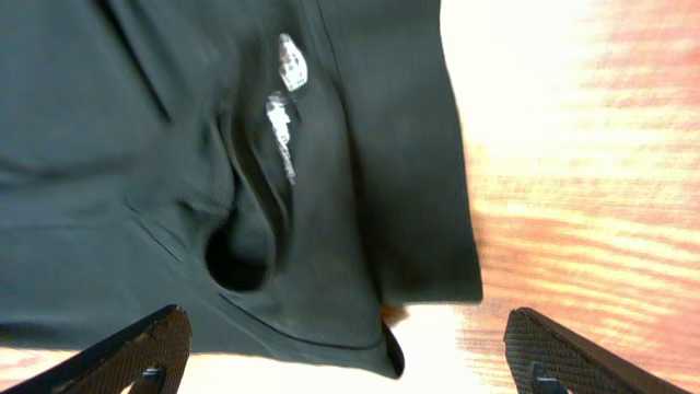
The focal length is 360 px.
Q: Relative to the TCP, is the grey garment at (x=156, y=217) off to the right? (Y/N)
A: N
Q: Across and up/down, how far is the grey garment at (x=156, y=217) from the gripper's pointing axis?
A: left 0.125 m, then down 0.038 m
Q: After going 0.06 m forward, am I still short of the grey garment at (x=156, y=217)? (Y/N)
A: Y
